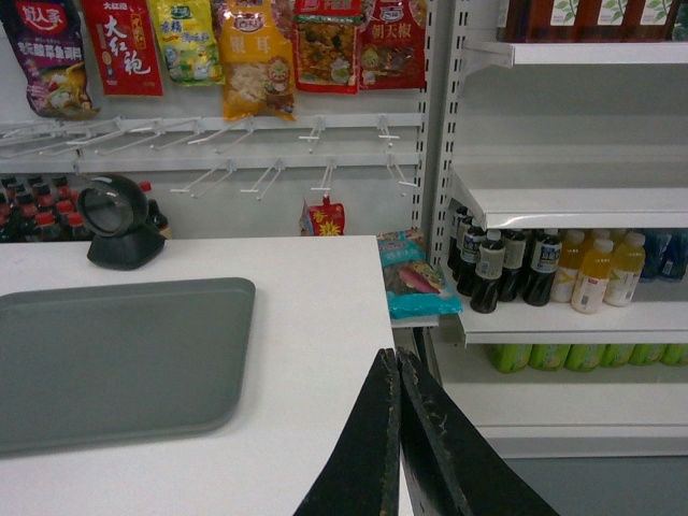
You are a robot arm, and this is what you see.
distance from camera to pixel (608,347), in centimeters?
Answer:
116.8 cm
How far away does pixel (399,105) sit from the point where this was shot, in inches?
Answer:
41.1 in
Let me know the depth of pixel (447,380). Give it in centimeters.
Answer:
120.6 cm
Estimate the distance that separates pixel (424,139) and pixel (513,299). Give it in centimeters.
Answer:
45.9 cm
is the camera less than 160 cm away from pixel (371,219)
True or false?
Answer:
True
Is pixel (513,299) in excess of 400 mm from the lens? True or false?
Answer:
True
